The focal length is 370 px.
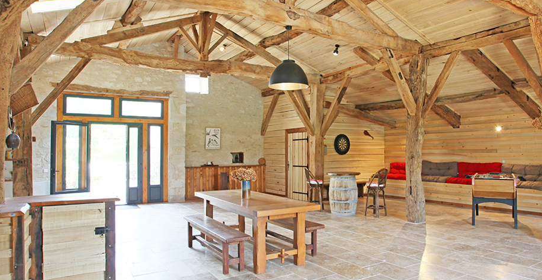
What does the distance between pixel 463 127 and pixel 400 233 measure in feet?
16.6

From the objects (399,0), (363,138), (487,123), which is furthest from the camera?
(363,138)

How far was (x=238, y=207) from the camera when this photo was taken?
413cm

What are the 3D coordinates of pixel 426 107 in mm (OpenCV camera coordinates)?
(2737, -571, 6310)

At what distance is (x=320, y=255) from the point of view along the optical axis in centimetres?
448

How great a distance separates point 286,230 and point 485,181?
3561mm

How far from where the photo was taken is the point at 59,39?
4.00 metres

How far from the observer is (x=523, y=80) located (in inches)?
272

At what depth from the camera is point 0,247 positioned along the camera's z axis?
108 inches

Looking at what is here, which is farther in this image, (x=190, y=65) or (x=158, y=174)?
(x=158, y=174)

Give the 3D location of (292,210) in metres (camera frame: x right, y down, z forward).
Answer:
(0.24, 0.78, 4.02)

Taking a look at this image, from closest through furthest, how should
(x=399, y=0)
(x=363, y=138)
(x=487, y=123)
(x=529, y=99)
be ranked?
(x=399, y=0) < (x=529, y=99) < (x=487, y=123) < (x=363, y=138)

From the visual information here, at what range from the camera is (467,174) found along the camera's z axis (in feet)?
28.8

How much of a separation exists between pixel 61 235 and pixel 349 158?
7.87 meters

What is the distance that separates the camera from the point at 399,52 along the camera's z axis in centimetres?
650

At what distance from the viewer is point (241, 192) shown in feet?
16.0

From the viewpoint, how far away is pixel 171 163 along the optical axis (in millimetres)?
9933

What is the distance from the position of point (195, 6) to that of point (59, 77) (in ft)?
19.5

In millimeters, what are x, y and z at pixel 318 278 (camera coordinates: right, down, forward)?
(486, 1409, 3695)

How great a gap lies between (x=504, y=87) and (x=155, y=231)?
6973 mm

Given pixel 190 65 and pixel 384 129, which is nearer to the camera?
pixel 190 65

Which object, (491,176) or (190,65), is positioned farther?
(190,65)

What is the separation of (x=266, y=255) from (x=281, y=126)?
7069 millimetres
